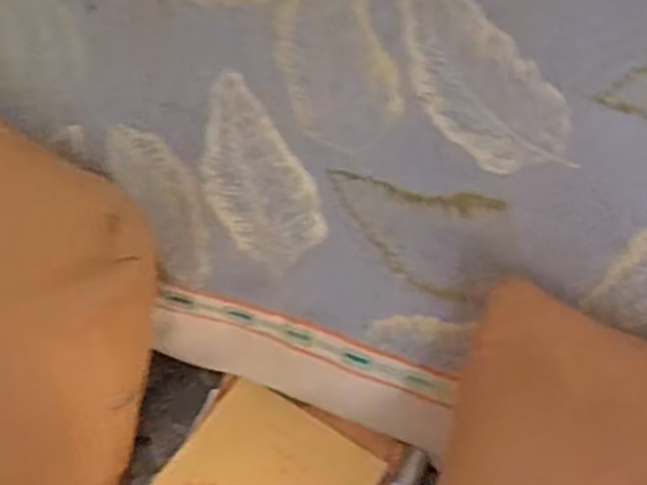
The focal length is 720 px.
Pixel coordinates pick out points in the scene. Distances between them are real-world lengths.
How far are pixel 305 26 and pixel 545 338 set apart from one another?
308 millimetres

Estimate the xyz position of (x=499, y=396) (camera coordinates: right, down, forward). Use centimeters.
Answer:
(13.7, 12.0, 54.7)

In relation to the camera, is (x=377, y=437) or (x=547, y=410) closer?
(x=547, y=410)

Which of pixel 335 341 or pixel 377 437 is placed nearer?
pixel 335 341

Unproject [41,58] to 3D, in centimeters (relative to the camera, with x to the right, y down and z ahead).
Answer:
(-26.7, -17.3, 70.8)

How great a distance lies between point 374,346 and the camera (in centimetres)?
64.5

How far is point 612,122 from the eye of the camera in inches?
20.89

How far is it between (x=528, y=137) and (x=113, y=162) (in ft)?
1.264

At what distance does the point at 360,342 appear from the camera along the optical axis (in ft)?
2.129

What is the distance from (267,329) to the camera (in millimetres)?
699

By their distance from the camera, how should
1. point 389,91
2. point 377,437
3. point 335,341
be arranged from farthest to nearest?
point 377,437, point 335,341, point 389,91

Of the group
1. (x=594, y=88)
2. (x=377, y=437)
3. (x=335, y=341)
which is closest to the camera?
(x=594, y=88)

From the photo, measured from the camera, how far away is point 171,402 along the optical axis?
0.821 meters

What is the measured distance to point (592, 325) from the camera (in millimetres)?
522

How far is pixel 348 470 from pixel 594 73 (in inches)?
17.21

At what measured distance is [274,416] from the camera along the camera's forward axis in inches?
29.69

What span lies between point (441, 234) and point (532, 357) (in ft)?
0.435

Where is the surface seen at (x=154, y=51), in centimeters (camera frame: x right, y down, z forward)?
(-14.7, -16.6, 65.0)

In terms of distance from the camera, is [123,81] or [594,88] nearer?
[594,88]

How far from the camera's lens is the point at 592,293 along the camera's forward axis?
1.883ft

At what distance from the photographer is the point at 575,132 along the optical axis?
53.9 cm

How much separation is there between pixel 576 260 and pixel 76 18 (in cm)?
49.1

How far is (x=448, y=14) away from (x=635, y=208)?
204mm
